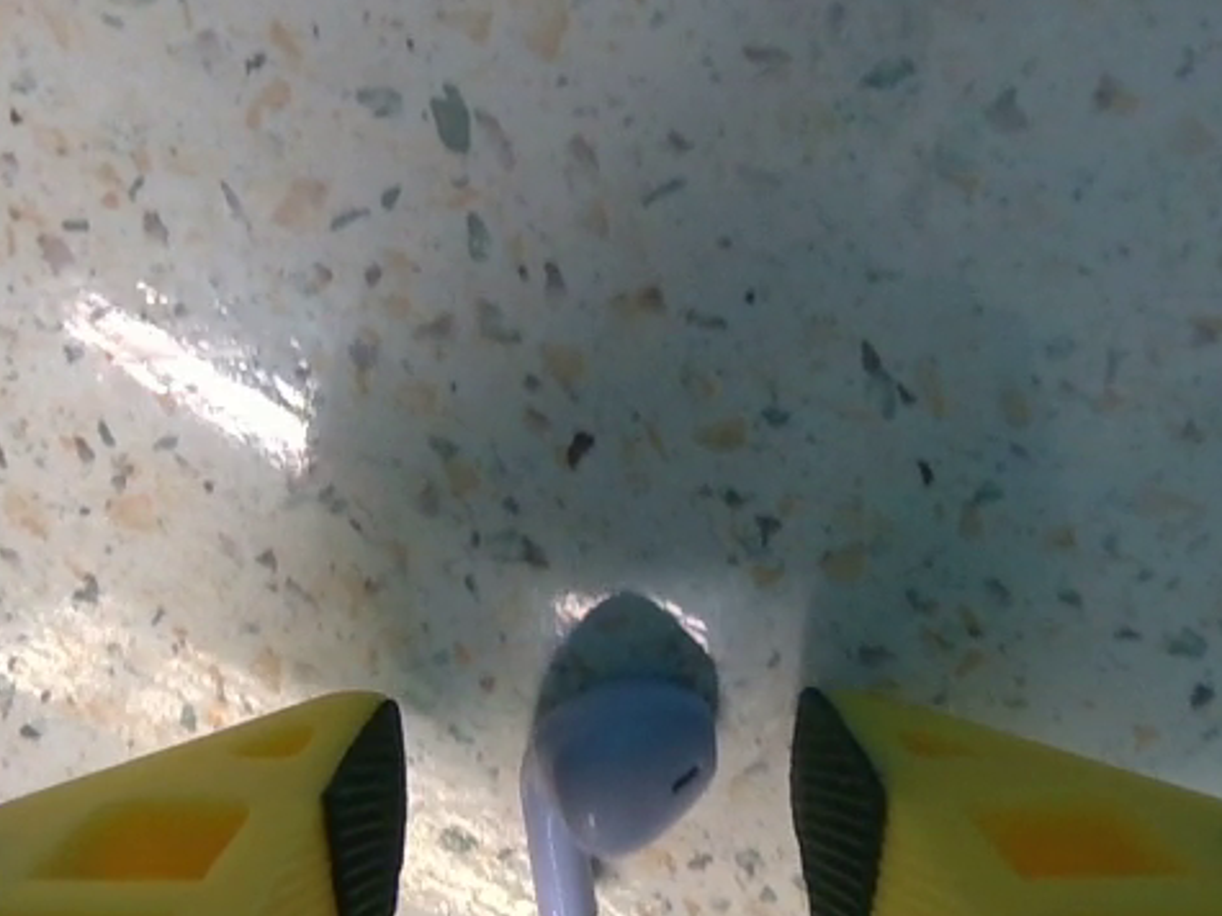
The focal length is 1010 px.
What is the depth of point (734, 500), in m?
0.09
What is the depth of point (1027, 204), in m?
0.08
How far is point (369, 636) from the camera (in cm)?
9.8
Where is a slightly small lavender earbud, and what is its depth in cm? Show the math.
Pixel: (616, 765)
Edge pixels: (534, 735), (654, 836)
Span in the image = √((654 − 534)² + (836 − 735)²) = 157 px
True span ≈ 1.4 cm
Distance = focal length × true span / span in the image = 1010 × 1.4 / 157 = 9.0 cm
